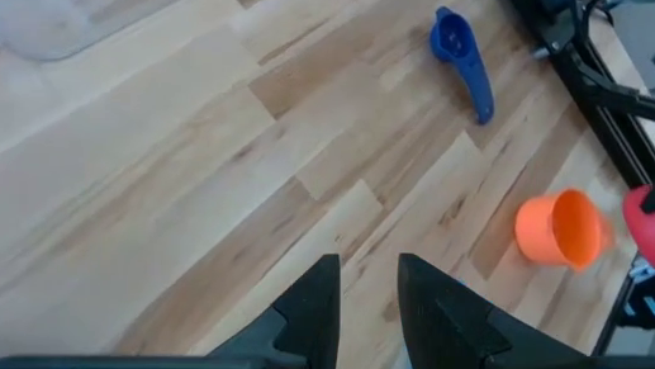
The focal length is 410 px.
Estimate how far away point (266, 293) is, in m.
0.327
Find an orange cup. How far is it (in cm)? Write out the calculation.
Pixel: (563, 225)
Opposite edges: (531, 199), (591, 262)
Size in the image = sqrt((591 - 531)**2 + (262 - 199)**2) = 87 px
Physical size ~ 9.1 cm
Depth = focal length * physical size / size in the image = 410 * 9.1 / 87 = 42.9 cm
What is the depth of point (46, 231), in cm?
26.5
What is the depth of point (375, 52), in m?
0.415
